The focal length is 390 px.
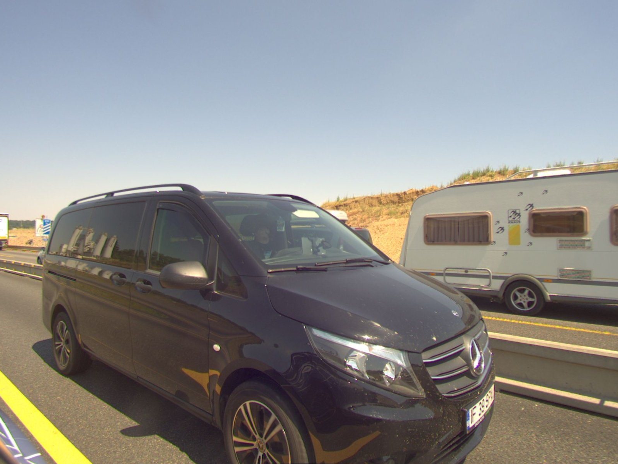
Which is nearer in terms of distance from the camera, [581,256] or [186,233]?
[186,233]

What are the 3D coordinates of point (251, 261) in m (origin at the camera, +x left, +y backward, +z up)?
(0.55, -3.66, -0.27)

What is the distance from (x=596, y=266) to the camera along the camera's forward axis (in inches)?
247

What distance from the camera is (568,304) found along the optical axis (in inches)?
259

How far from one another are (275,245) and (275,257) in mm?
578

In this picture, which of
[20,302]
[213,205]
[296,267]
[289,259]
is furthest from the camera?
[20,302]

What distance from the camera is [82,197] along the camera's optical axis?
431cm

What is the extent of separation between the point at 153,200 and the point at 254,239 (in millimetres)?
1187

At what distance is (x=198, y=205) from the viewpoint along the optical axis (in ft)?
14.4

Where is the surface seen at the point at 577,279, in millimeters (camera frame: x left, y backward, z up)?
(-4439, -6416, -762)

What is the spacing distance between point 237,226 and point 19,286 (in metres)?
10.8

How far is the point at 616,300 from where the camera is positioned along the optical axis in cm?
607

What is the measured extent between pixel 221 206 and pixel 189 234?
52 cm

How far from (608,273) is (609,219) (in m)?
1.83

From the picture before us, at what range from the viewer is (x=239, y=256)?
3712 mm

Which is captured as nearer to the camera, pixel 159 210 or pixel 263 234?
pixel 159 210

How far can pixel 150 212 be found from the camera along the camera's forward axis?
13.1 ft

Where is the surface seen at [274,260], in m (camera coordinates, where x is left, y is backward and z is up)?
(0.35, -3.89, -0.28)

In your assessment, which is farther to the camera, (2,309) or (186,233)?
(2,309)

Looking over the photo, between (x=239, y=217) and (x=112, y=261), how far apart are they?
1.46m

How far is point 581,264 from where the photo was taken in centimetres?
640

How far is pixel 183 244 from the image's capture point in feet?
15.5

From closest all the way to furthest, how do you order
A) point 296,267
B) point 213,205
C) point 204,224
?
point 296,267 → point 213,205 → point 204,224
